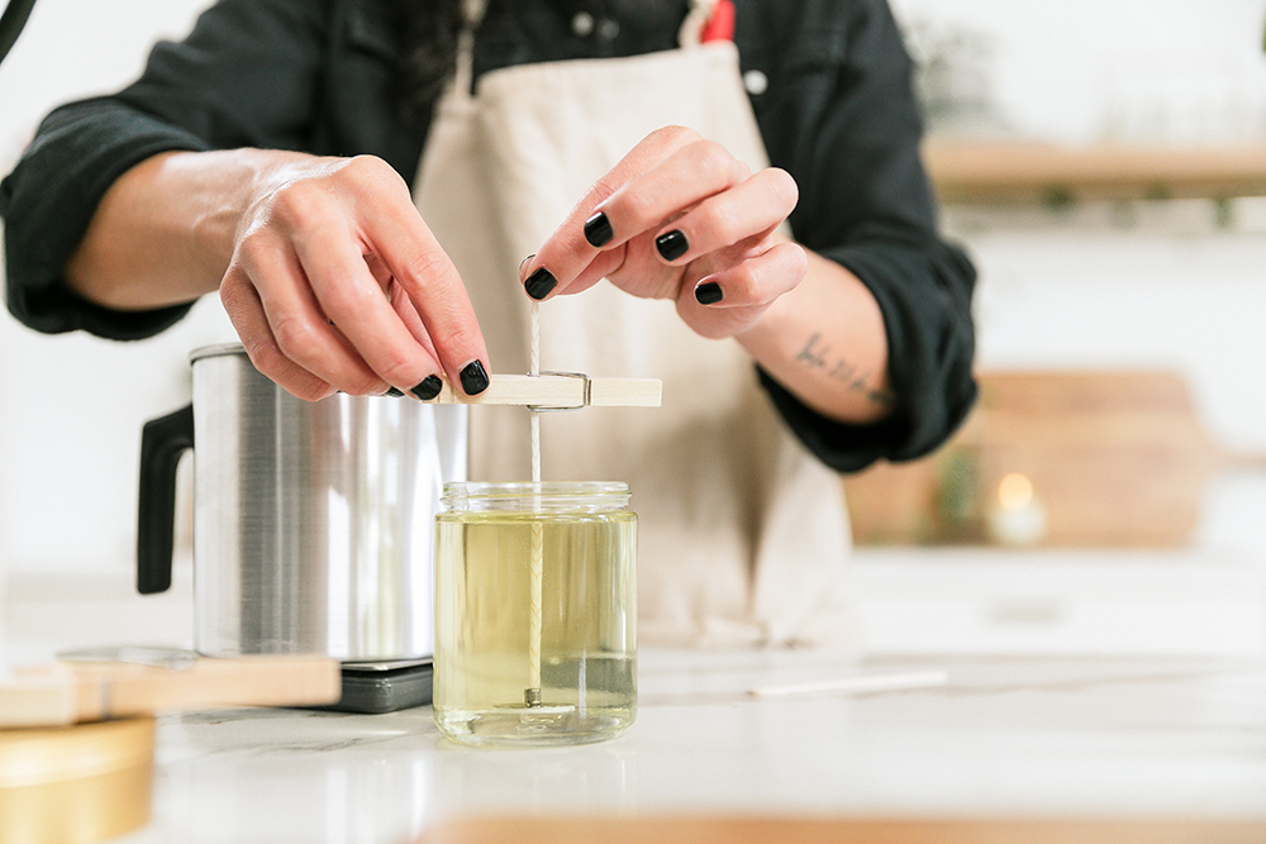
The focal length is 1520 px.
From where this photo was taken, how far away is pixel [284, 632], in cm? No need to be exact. 58
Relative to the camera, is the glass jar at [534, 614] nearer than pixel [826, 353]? Yep
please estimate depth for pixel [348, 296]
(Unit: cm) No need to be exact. 53
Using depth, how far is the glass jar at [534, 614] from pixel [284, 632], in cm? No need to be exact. 11
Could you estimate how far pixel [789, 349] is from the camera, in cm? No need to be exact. 77
